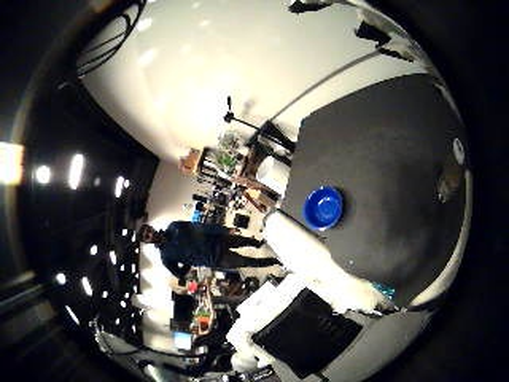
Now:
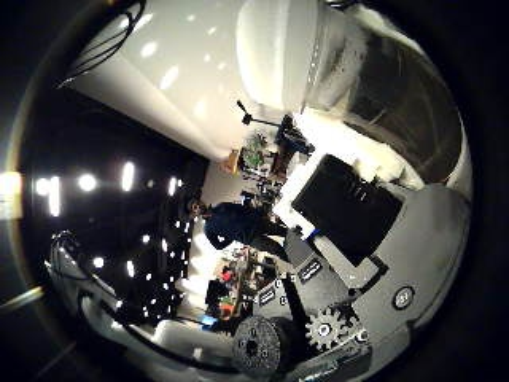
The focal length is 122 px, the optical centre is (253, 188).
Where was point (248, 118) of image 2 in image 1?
[231, 116]
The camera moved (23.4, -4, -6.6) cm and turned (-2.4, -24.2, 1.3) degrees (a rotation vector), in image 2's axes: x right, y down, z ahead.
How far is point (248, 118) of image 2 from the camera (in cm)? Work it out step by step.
In image 1: (231, 116)
Lens distortion: too large to triangulate
Depth by eye ~ 98.6 cm
